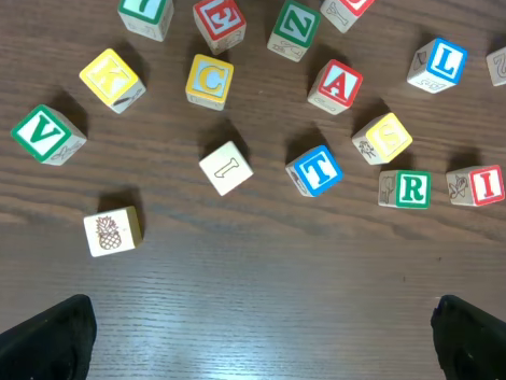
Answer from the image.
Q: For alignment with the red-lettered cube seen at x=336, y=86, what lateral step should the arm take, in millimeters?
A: About 59 millimeters right, I think.
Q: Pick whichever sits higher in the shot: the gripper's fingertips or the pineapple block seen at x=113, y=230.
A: In the shot, the pineapple block seen at x=113, y=230 appears higher than the gripper's fingertips.
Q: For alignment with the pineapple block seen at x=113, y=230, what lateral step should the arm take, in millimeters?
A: About 104 millimeters left, I think.
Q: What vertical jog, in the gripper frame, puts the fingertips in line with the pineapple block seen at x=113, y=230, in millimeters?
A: Shift 61 millimeters down.
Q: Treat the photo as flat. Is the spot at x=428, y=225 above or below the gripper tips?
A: The spot at x=428, y=225 appears above the gripper tips in the photo.
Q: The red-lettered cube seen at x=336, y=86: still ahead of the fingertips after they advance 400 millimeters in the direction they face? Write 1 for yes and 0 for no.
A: 0
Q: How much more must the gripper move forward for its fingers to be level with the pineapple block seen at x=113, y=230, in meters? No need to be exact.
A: 0.14 meters forward.
